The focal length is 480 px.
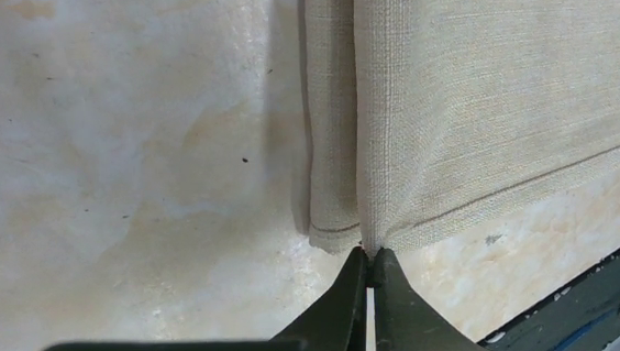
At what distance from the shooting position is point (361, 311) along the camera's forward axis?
92 millimetres

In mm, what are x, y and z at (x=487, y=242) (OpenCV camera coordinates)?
(90, 34, 232)

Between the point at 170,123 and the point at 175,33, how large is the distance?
0.077 feet

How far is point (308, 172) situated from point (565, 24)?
0.12 m

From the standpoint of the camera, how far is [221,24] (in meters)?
0.13

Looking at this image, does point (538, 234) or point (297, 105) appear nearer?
point (297, 105)

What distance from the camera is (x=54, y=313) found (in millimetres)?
139

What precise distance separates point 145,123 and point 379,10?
2.70 inches

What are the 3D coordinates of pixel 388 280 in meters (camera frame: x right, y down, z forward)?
(0.019, 0.025, 0.111)

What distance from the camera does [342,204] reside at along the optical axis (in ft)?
0.51

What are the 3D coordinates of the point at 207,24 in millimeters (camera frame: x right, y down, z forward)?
(-26, -38, 127)

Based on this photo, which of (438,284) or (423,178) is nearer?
(423,178)

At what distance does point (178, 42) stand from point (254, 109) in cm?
2.8

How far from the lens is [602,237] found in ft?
0.99

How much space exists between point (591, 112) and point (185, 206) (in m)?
0.18

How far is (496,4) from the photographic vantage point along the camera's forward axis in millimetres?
159

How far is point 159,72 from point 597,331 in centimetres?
38.7

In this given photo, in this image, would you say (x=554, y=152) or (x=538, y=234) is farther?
(x=538, y=234)

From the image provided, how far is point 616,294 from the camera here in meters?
0.35

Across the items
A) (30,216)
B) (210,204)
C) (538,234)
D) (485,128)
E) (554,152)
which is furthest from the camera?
(538,234)

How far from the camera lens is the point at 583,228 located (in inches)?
11.06

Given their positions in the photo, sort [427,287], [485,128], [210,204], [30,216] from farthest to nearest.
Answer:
[427,287] → [485,128] → [210,204] → [30,216]

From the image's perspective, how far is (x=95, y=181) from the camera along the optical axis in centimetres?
13.0
